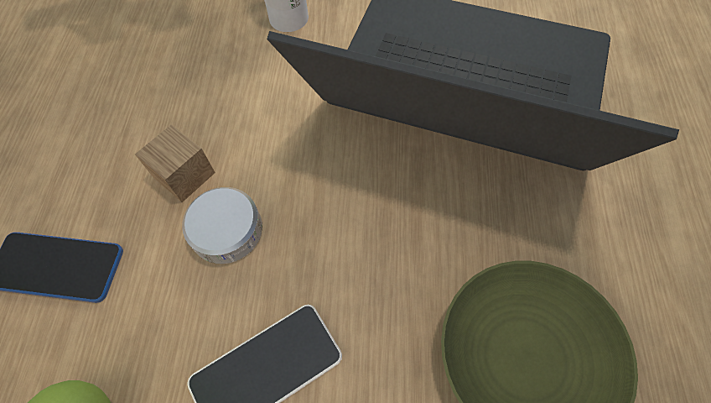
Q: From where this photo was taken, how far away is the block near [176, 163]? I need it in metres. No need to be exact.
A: Approximately 0.54 meters.
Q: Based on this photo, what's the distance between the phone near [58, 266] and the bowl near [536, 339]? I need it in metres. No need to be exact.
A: Approximately 0.53 meters.
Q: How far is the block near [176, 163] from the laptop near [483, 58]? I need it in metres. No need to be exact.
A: Approximately 0.43 meters.
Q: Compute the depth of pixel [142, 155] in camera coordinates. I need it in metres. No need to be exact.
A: Approximately 0.55 meters.
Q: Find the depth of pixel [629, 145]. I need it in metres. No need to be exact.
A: Approximately 0.42 meters.
